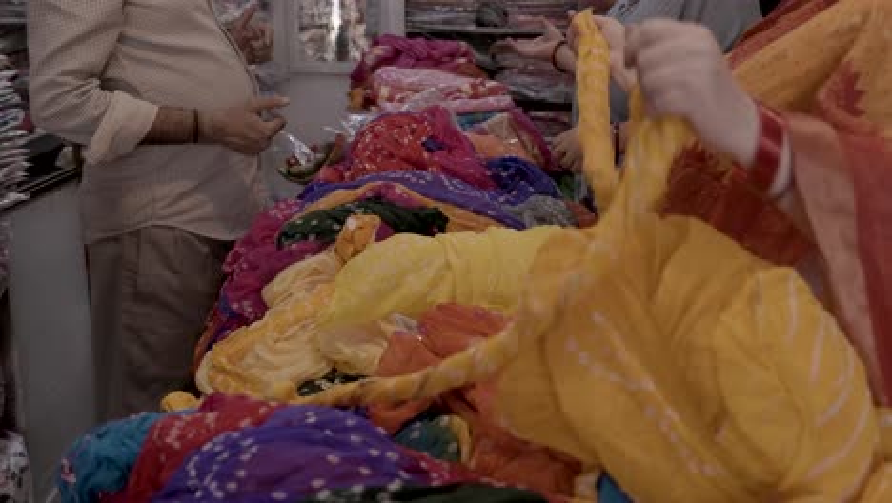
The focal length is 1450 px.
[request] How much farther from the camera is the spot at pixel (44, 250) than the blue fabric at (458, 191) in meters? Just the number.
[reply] 0.54
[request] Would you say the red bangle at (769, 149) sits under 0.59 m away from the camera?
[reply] nope
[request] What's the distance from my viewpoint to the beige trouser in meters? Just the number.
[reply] 2.54
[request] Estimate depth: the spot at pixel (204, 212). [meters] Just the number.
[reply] 2.53
